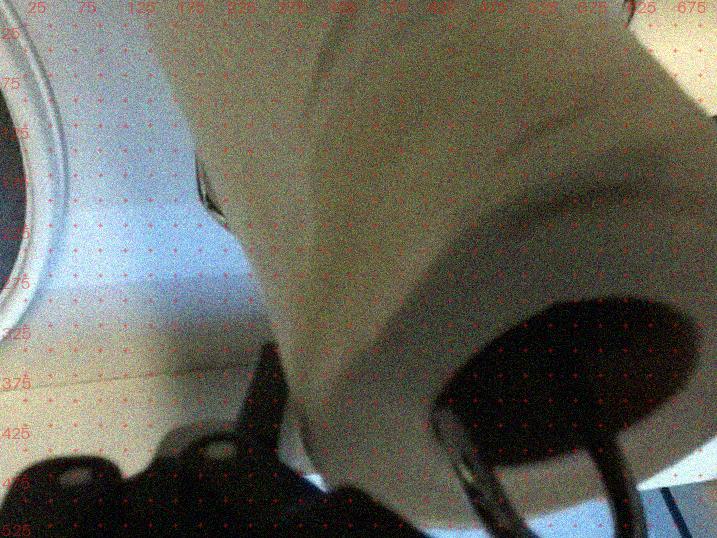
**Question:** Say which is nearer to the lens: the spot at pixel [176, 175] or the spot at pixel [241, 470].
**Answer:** The spot at pixel [241, 470].

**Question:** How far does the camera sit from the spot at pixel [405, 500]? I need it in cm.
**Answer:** 13.8 centimeters.

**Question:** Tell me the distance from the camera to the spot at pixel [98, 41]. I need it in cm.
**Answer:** 41.1 centimeters.

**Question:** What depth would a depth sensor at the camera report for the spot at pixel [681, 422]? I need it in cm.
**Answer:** 14.0 centimeters.

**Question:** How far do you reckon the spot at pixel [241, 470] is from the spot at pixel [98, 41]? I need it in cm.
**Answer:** 35.3 centimeters.

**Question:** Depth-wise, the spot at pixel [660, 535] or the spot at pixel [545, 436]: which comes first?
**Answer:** The spot at pixel [545, 436].

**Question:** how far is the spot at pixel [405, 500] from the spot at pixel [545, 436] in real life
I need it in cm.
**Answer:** 2.7 centimeters.

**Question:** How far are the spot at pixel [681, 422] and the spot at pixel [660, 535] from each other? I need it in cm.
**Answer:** 65.2 centimeters.

